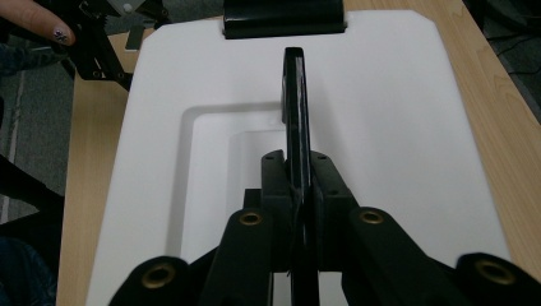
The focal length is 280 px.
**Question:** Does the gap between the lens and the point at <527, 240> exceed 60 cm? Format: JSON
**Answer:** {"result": false}

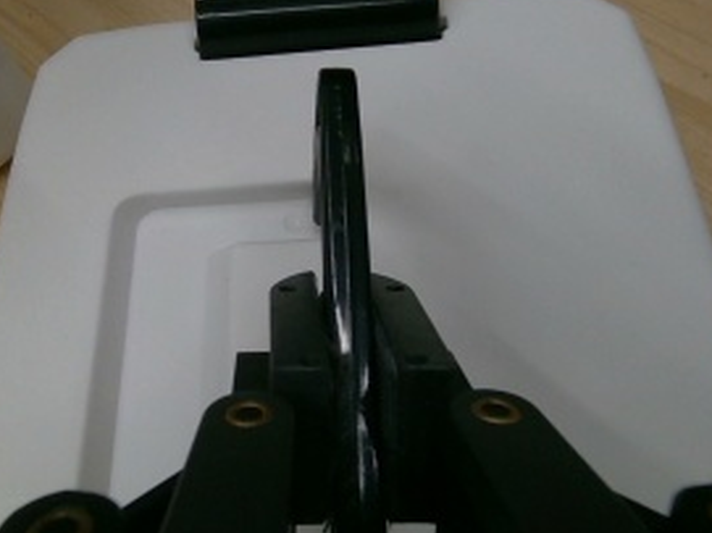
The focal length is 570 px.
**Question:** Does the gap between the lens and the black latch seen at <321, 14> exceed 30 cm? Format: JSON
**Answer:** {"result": false}

